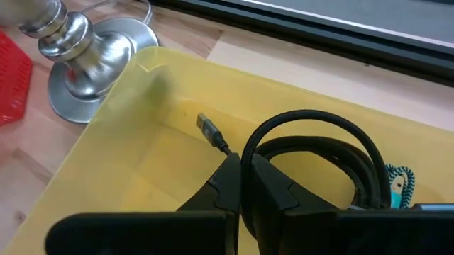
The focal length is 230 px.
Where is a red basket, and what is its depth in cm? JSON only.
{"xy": [15, 60], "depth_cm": 27.6}
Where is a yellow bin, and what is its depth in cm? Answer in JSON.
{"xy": [142, 160], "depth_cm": 21.6}
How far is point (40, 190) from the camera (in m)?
0.231
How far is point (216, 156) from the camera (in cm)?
20.3
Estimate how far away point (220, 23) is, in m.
0.259
